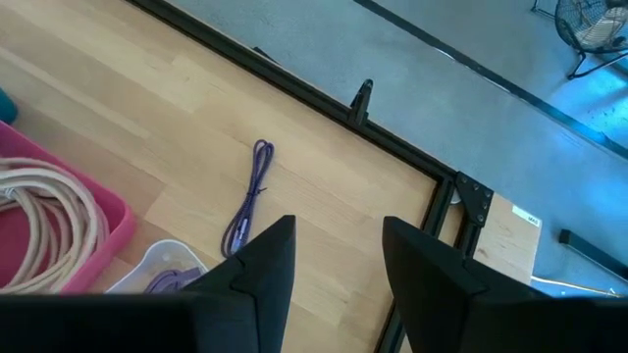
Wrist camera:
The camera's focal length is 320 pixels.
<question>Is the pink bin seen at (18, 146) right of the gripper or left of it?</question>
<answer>left</answer>
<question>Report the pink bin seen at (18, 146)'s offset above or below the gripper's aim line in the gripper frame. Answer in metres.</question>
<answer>0.030 m down</answer>
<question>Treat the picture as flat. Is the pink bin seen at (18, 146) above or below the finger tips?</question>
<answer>above</answer>
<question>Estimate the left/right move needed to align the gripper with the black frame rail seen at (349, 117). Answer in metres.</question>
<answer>0.041 m right</answer>
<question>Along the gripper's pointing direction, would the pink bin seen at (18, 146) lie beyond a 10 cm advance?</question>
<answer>yes</answer>
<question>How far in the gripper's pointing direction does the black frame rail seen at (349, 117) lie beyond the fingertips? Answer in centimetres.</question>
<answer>35.0 cm</answer>
